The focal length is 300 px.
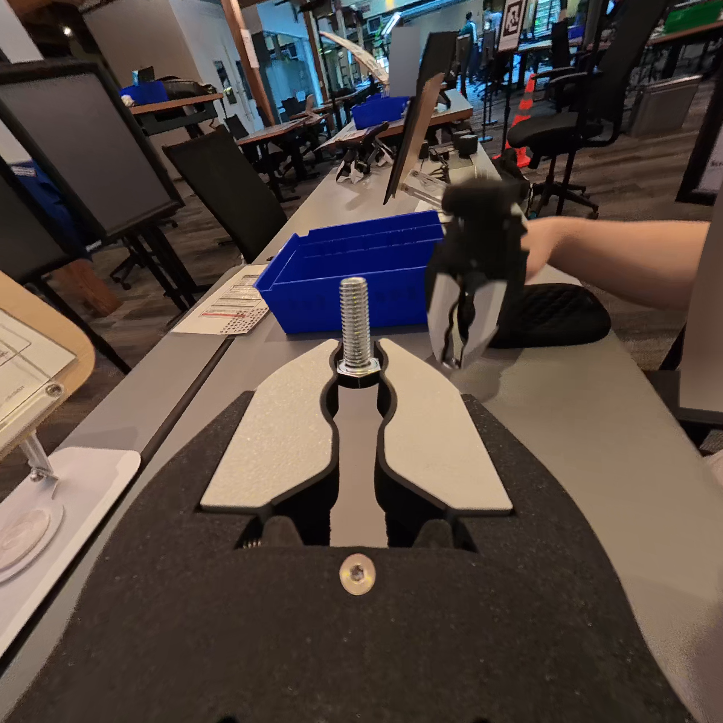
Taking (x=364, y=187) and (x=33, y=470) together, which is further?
(x=364, y=187)

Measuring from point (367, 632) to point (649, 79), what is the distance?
619.2 centimetres

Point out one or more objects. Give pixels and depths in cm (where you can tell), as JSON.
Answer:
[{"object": "blue bin", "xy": [352, 270]}, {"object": "silver bolt", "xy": [354, 317], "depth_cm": 10.3}, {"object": "printed sheet", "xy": [231, 309], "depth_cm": 64.3}, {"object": "white sign stand", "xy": [58, 493], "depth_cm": 37.2}, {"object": "grey table", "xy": [548, 430], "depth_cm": 31.0}]

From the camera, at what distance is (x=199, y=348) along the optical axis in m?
0.555

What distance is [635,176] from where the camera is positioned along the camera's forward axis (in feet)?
7.854

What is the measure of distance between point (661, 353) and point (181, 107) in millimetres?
3087

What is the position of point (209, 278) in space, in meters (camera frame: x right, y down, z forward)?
(-1.355, -0.739, 2.711)

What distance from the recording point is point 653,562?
0.220 metres

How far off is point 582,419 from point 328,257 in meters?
0.509

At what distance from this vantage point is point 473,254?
0.291 meters

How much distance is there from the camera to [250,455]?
0.074 metres

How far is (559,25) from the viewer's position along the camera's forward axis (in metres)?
2.967

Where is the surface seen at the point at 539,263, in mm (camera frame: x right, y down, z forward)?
(187, -104, 319)

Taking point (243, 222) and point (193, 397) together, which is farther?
point (243, 222)

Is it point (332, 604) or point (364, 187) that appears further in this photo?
point (364, 187)

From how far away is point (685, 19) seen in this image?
2690mm

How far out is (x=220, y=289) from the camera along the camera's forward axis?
2.365ft

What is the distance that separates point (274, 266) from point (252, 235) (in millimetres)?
788
